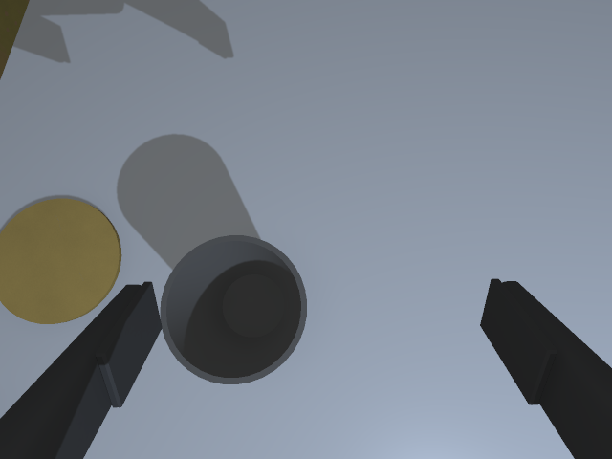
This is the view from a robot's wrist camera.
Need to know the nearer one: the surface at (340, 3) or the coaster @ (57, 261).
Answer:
the coaster @ (57, 261)
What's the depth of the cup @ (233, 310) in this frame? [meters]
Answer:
0.273 m
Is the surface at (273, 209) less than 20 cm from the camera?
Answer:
no
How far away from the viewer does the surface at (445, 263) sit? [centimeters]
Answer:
28.8 cm
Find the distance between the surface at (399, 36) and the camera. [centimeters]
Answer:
32.2 cm
